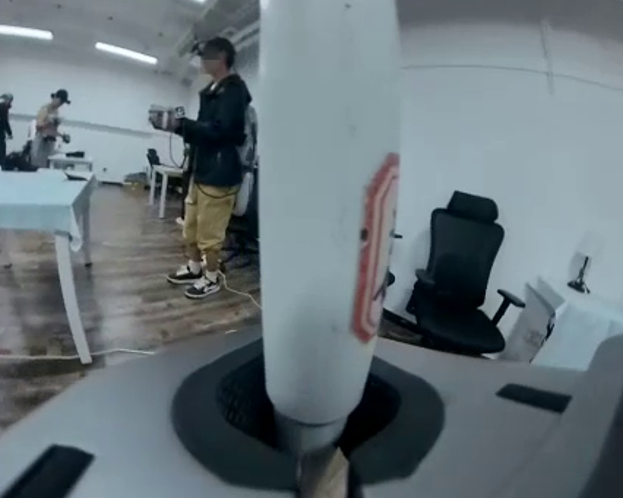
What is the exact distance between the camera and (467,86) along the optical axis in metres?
1.187

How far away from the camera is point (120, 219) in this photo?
2.414m

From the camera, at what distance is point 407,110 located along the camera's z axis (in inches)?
60.84

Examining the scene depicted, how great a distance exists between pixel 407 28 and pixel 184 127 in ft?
6.911

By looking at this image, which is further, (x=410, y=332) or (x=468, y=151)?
(x=410, y=332)

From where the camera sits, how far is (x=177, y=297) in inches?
56.61

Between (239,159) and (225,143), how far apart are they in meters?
0.135

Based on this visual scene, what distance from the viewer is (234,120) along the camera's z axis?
1126 mm

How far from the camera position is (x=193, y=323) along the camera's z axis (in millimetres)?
1259

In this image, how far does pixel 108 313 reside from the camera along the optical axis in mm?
1037

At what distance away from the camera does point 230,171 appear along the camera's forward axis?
4.133 feet

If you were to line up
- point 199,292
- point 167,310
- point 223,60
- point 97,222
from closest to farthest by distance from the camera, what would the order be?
point 223,60, point 167,310, point 199,292, point 97,222

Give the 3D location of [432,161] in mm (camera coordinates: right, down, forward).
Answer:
(933, -645, 1494)

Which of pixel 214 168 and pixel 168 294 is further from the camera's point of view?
pixel 168 294

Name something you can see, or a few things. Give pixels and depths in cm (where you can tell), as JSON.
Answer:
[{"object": "white broom handle", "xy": [325, 136]}, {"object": "person", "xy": [212, 174], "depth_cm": 122.6}]

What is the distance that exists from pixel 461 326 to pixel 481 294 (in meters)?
0.396

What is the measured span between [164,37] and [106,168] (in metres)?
3.269

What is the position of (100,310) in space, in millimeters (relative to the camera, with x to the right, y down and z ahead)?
(-1274, 426, 1023)
